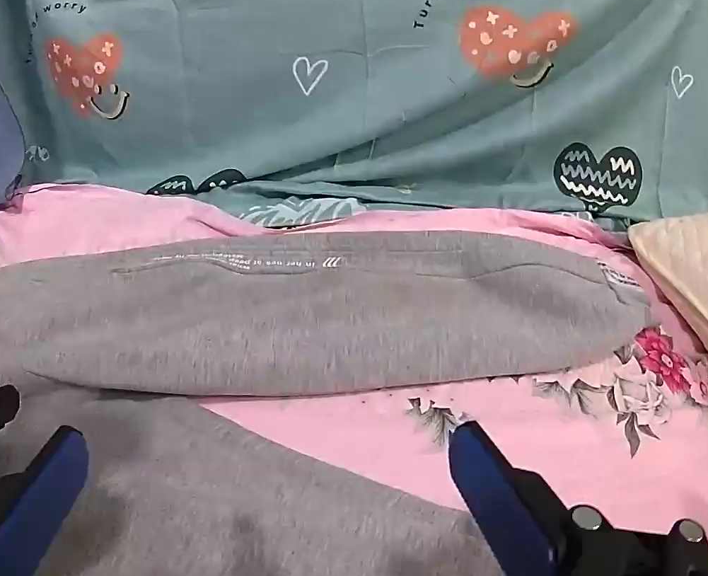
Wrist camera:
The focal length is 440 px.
[request] Estimate the real-world distance between the surface at (641,361) and the surface at (174,351). [mm] Roughly is fine.
[reply] approximately 392 mm
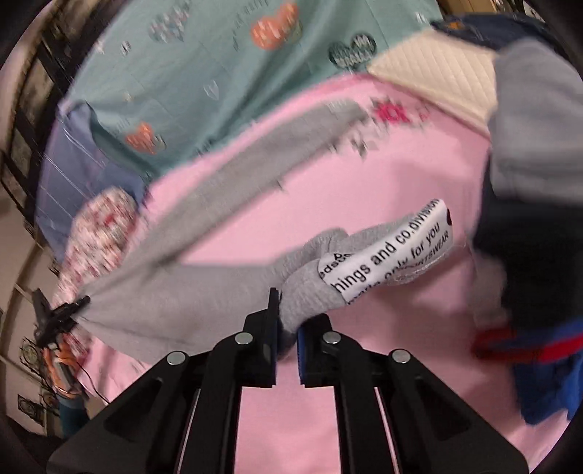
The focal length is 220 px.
[request] Estimate the real-world distance between the surface at (231,212) and the surface at (337,349). [mm] Roughly is fine.
[reply] approximately 351 mm
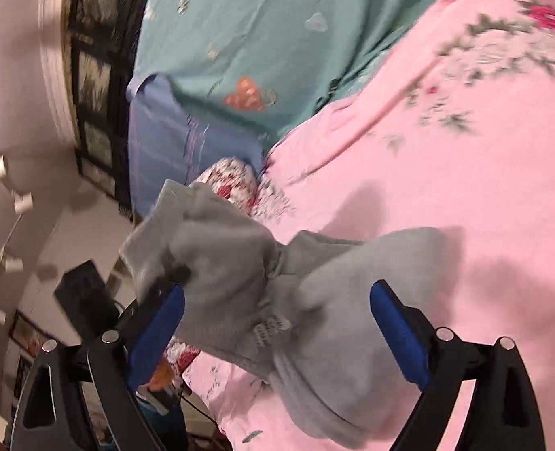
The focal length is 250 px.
[request] Estimate the real-world distance between the surface at (310,85) and the surface at (117,259). [mm] Roughly is fine.
[reply] approximately 2567 mm
